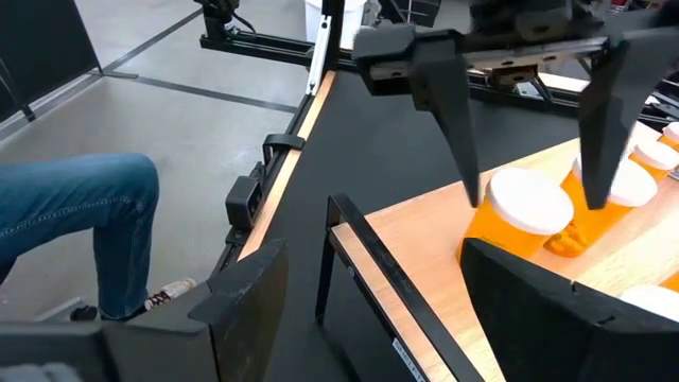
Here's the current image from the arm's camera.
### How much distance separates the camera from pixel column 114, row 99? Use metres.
2.060 metres

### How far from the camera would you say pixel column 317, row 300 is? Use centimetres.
32.8 centimetres

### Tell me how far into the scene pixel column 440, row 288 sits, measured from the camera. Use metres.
0.216 metres

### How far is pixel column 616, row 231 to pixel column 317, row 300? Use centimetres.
25.8 centimetres

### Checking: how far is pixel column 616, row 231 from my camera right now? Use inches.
10.5 inches

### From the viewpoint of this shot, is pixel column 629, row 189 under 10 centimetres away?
No

